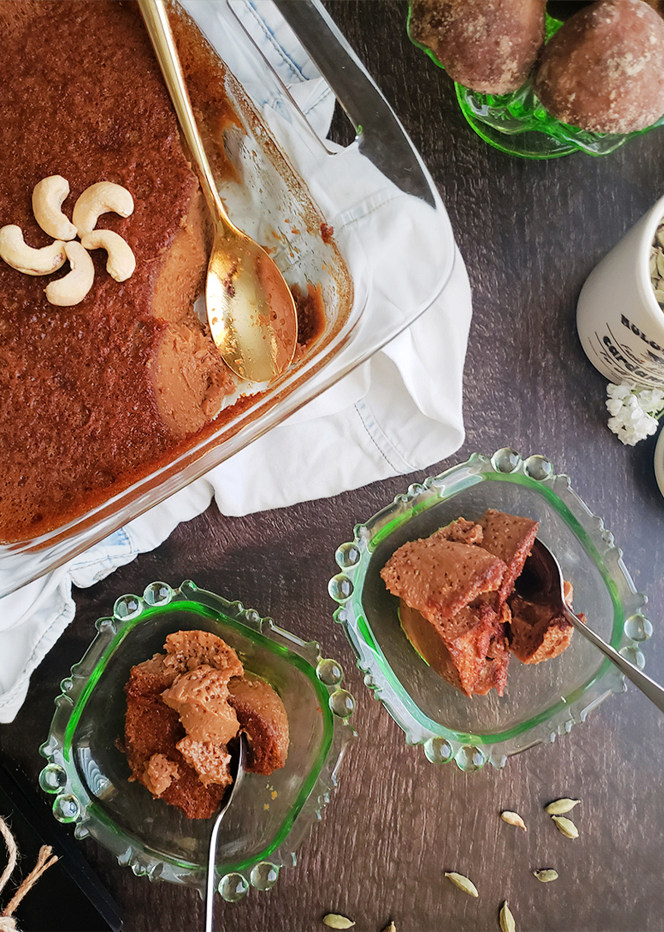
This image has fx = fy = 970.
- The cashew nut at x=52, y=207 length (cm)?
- about 2.3 cm
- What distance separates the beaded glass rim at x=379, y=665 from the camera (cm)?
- about 40.2 cm
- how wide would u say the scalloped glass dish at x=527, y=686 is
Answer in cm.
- about 13.6 cm
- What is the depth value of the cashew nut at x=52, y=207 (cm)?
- about 36.1 cm
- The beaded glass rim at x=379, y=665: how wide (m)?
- about 0.134 m
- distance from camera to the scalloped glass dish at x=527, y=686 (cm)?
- about 41.7 cm
